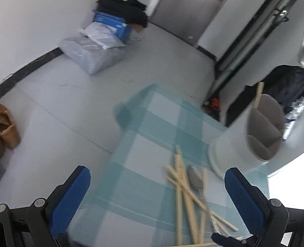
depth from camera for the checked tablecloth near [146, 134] 29.2 cm
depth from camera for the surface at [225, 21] 177.4 cm
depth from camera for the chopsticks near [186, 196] 24.1 cm
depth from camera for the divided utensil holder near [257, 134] 27.5 cm
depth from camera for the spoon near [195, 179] 27.4 cm
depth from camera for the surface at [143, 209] 20.5 cm
